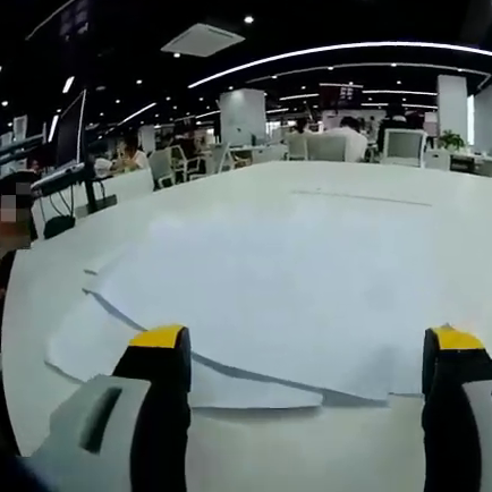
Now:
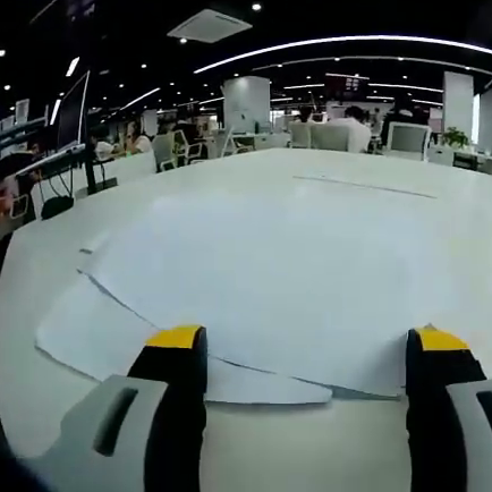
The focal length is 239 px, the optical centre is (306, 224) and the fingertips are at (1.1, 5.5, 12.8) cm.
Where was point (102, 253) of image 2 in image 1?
[106, 273]
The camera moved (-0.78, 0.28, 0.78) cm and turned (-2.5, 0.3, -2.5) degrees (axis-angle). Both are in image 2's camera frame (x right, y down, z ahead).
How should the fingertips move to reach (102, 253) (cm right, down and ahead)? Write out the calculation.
Same point in image 1: (106, 273)
Lens distortion: too large to triangulate
Depth ≈ 18.9 cm
Right of the camera ≈ -22.3 cm
Down from the camera ≈ 3.1 cm
From the fingertips = (right, down, depth) - fingertips = (-22.3, 3.1, 18.9) - (1.1, 5.5, 12.8) = (-23.4, -2.4, 6.1) cm
Between the fingers? no
